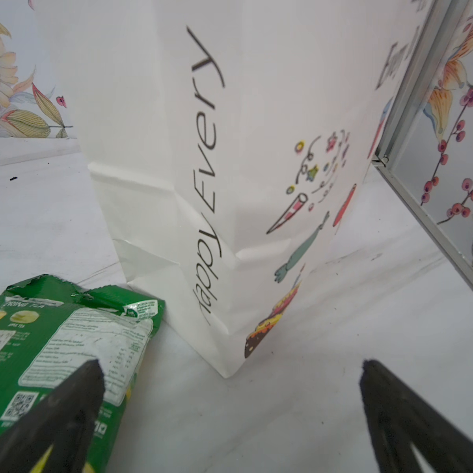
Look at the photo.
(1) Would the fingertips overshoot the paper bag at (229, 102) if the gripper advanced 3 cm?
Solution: Yep.
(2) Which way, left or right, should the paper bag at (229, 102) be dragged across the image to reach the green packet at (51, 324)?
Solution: Left.
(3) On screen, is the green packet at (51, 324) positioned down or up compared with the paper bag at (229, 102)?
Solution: Down.
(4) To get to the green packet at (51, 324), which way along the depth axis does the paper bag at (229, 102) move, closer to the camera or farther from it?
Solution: Farther.
